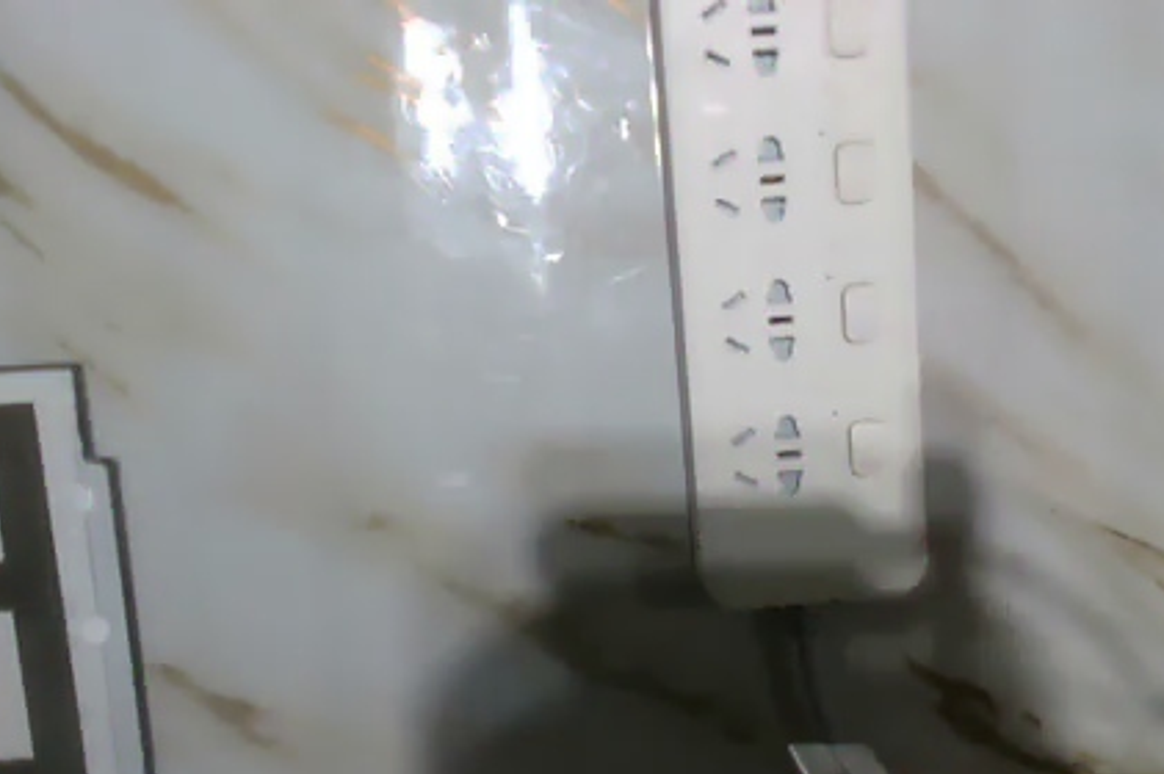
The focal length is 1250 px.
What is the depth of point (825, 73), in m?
0.38
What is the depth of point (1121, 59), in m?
0.41
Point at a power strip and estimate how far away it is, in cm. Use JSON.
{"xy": [783, 70], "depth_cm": 37.7}
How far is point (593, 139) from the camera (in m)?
0.41
